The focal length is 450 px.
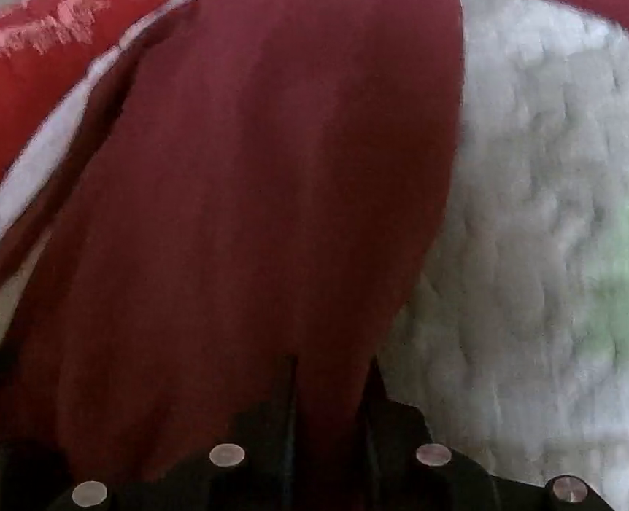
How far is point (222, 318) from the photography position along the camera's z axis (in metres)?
0.159

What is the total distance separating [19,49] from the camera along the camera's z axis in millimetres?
541

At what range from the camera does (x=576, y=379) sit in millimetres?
108

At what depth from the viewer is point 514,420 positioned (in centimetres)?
11.2

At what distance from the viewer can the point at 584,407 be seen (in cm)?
10.3

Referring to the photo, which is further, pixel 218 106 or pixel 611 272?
pixel 218 106

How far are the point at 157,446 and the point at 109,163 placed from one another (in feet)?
0.738

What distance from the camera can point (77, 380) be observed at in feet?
0.599

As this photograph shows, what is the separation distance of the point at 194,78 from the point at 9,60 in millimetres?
497

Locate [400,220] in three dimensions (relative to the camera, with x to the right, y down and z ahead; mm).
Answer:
(27, -11, 140)

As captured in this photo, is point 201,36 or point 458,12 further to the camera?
point 201,36

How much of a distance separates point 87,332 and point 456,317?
16.6 centimetres

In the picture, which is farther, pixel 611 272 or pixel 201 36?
pixel 201 36

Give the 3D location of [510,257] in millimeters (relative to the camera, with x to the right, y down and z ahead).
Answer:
(63, 1, 135)

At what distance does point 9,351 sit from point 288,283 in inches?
8.39

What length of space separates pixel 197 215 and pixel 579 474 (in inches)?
6.98

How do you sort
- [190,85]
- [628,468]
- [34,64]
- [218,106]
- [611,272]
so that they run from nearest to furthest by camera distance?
[628,468]
[611,272]
[218,106]
[190,85]
[34,64]

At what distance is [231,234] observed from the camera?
17.6 centimetres

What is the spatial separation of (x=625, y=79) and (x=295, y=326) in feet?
0.530

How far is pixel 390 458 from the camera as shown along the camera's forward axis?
81mm

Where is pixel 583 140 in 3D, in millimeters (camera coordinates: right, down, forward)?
(98, -42, 139)

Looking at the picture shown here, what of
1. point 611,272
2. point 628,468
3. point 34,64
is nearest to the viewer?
point 628,468

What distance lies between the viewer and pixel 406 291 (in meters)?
0.130
